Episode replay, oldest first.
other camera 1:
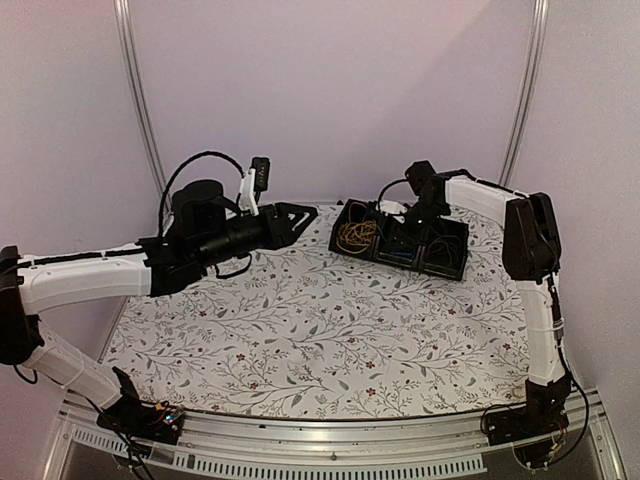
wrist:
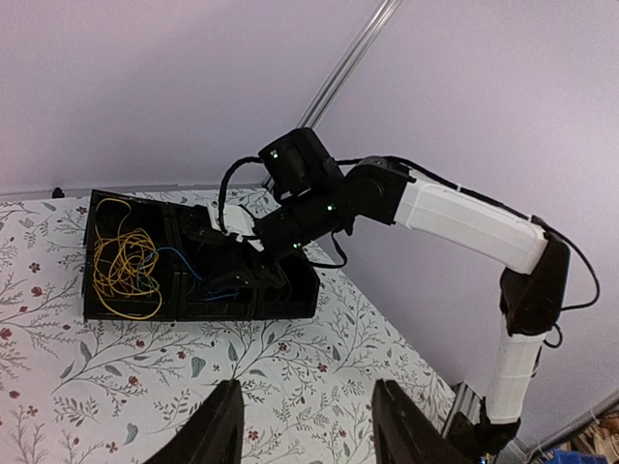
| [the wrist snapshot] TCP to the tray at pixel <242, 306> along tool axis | 30 cm |
